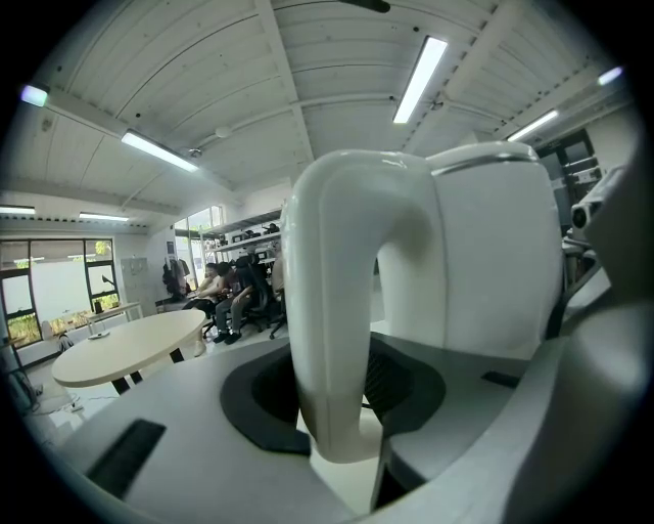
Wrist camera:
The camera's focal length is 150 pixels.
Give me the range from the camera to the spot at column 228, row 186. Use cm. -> 264.7 centimeters
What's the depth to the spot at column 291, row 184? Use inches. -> 112.3 inches
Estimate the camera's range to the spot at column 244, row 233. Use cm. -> 262.6 centimeters
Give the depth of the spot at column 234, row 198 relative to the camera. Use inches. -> 123.9 inches
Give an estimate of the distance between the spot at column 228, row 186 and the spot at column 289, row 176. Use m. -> 1.284 meters
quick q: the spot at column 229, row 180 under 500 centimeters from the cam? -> yes
